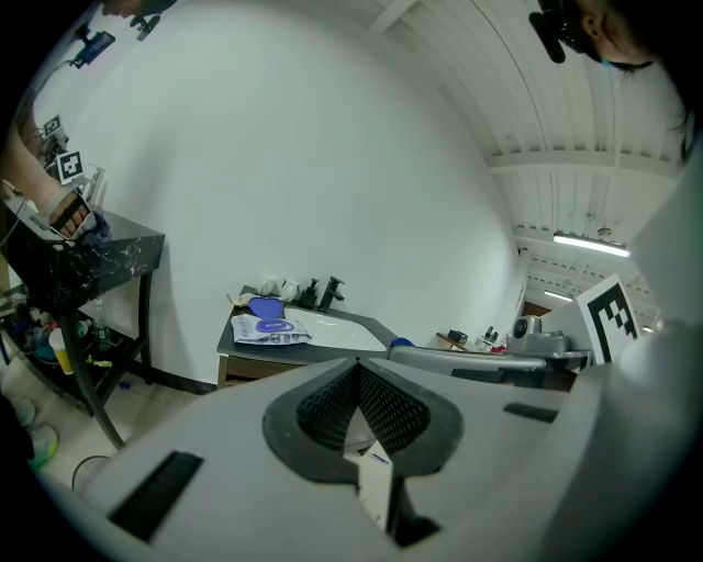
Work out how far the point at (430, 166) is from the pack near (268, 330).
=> They're about 132 centimetres apart.
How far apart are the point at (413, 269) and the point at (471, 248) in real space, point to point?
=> Looks like 87 centimetres.
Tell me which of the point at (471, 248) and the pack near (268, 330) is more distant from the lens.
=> That's the point at (471, 248).
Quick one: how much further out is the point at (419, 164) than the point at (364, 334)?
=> Approximately 14 centimetres.
